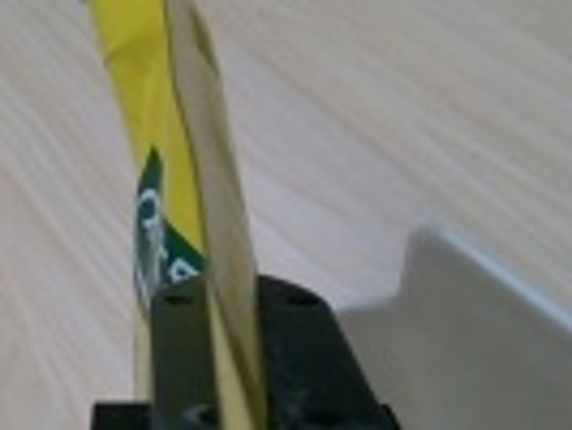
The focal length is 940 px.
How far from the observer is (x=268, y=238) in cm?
33.8

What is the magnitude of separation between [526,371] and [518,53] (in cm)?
18.8

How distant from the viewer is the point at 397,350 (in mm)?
257

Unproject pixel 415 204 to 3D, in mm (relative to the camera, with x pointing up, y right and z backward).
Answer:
(3, 43, -340)

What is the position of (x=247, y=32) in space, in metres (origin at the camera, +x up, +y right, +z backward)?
(0.077, -0.018, -0.406)

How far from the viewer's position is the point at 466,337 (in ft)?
0.764

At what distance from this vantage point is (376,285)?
320mm

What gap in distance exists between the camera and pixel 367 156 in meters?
0.356

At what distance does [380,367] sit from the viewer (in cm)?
26.4

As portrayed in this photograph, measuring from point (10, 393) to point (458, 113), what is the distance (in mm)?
192

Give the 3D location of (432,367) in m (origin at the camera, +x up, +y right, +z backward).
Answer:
(-0.040, 0.037, -0.249)

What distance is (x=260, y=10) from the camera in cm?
41.3

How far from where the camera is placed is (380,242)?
0.331 metres

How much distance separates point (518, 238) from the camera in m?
0.327
